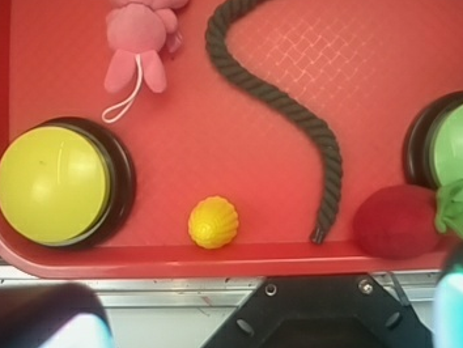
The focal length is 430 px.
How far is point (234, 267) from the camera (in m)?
0.275
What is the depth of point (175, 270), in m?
0.273
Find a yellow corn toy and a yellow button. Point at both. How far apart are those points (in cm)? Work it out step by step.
Yellow corn toy: at (213, 224), depth ≈ 25.5 cm
Yellow button: at (50, 183), depth ≈ 25.0 cm
Gap in the image plane ≈ 9.9 cm
Depth gap = 25.5 − 25.0 = 0.5 cm
Distance = √(gap in the image plane² + depth gap²) = √(9.9² + 0.5²) = 9.9 cm
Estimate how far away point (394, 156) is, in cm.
28.9
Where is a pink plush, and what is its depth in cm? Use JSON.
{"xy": [141, 25], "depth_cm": 25.6}
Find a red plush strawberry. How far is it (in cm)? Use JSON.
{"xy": [398, 224], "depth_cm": 24.4}
